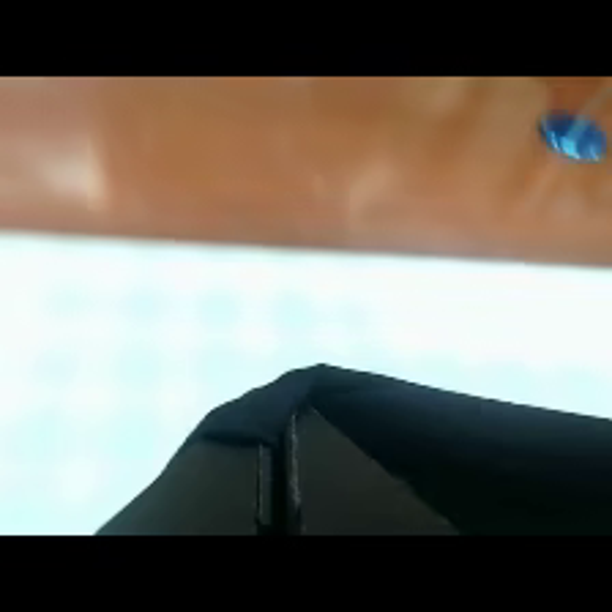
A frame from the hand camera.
Question: please estimate depth for point (31, 296)
Answer: 64.4 cm

Question: From the camera's point of view, how much farther is point (605, 323) than point (137, 394)?
Answer: 13.7 cm

Question: Please report the distance between the lens and point (528, 249).
Answer: 78.3 cm

Question: What's the depth to point (572, 271)?
Answer: 77.5 cm

